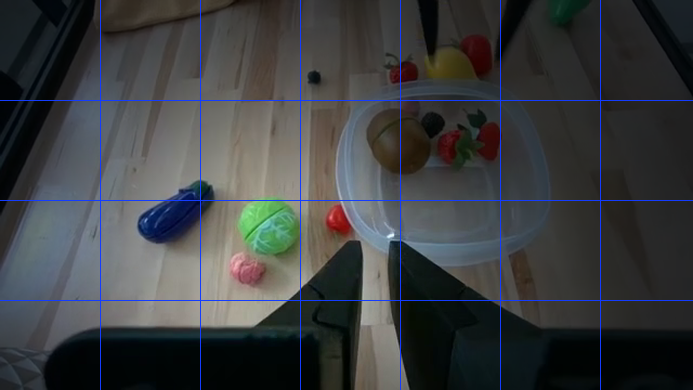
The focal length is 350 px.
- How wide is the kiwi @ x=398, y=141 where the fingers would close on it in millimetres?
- 53 millimeters.
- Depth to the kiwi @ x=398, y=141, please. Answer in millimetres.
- 317 millimeters.
